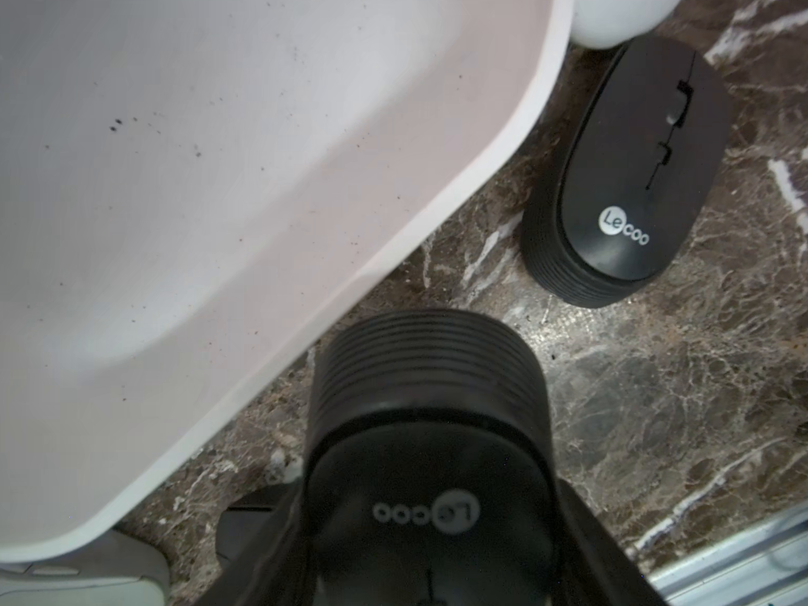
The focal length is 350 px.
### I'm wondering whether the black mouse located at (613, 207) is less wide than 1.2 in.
nope

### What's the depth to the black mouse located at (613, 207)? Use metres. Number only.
0.124

